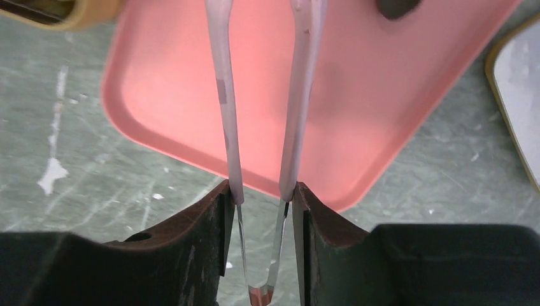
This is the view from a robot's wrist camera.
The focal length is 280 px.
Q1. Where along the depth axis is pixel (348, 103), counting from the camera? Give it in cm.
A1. I'd say 21.6 cm.

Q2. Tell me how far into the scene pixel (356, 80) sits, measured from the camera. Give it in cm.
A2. Its depth is about 20.8 cm.

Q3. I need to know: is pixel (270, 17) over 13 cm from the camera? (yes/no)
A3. yes

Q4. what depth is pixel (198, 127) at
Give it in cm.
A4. I'd estimate 21.4 cm.

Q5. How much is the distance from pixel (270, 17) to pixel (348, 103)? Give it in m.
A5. 0.086 m or so.

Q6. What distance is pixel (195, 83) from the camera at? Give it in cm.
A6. About 19.8 cm from the camera.

